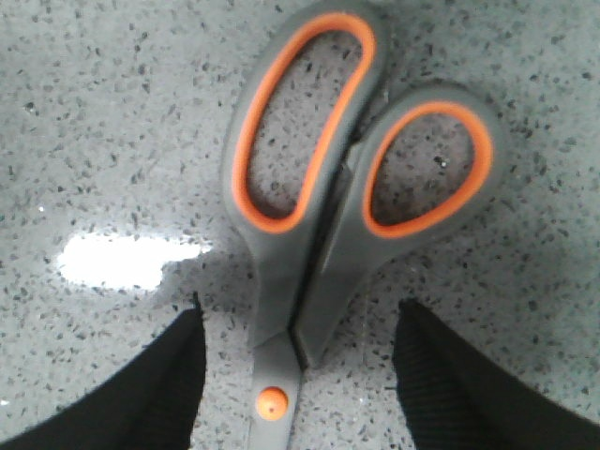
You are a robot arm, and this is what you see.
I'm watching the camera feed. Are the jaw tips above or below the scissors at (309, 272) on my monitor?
below
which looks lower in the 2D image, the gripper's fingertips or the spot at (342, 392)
the spot at (342, 392)
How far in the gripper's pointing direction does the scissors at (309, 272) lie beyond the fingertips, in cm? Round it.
3 centimetres
